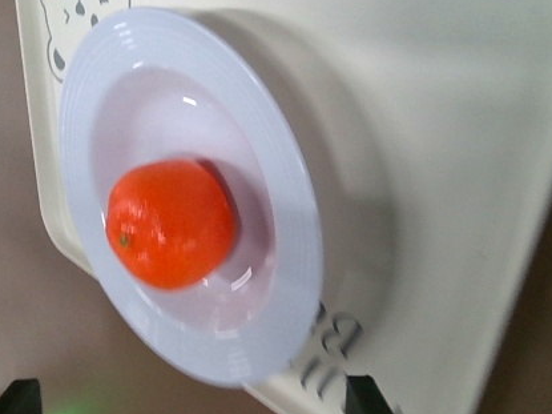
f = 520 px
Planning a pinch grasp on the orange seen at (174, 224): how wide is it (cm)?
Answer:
7.4
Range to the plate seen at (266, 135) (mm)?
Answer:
229
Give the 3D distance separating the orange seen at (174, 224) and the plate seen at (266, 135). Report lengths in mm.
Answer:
78
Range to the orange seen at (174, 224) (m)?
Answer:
0.276
